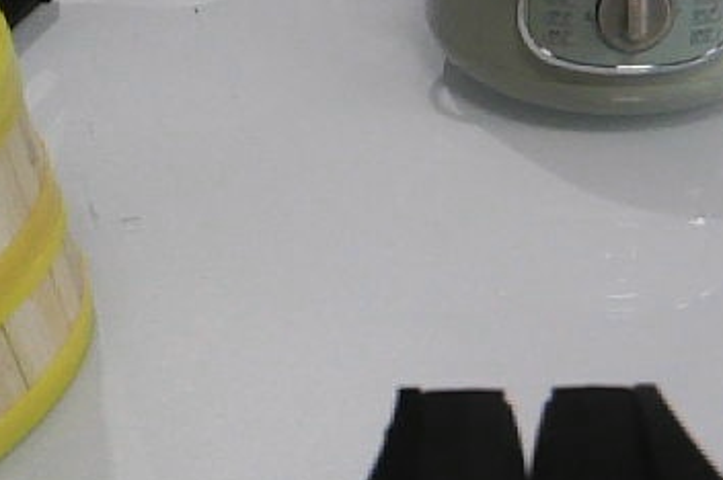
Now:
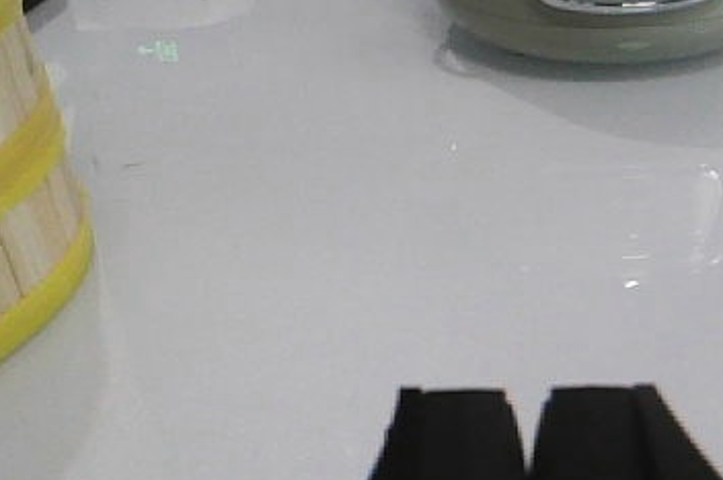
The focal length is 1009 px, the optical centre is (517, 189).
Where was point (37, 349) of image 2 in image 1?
[43, 438]
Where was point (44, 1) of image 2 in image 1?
[34, 9]
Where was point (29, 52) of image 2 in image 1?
[31, 140]
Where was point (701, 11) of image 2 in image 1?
[696, 72]
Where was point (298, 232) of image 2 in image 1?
[296, 306]
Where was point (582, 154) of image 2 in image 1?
[575, 221]
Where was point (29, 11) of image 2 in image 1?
[21, 20]
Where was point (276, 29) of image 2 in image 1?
[271, 53]
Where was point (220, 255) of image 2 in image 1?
[219, 330]
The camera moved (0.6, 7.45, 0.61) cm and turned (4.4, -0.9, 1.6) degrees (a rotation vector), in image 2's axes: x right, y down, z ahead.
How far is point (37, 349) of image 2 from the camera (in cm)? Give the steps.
Match in image 1: (43, 438)
Lens distortion: small
With the camera's turn undone = (43, 438) rotated by (-4.4, 0.9, -1.6) degrees = (60, 533)
Shift in y = 533 - 349 = 184 px
Pixels from centre = 533 - 189 = 344 px
Depth = (focal length * move down - pixels from centre * move ahead) / shift = (1009 * 7.45 - 344 * 0.61) / 184 = (7517.05 - 209.84) / 184 = 7307.21 / 184 = 39.7 cm
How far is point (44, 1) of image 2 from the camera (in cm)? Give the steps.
Match in image 1: (34, 9)
Lens distortion: small
With the camera's turn undone = (34, 9) rotated by (-4.4, 0.9, -1.6) degrees = (54, 102)
Shift in y = 102 - 1 = 101 px
Pixels from centre = 102 - 189 = -87 px
Depth = (focal length * move down - pixels from centre * move ahead) / shift = (1009 * 7.45 - (-87) * 0.61) / 101 = (7517.05 - (-53.07)) / 101 = 7570.12 / 101 = 75.0 cm
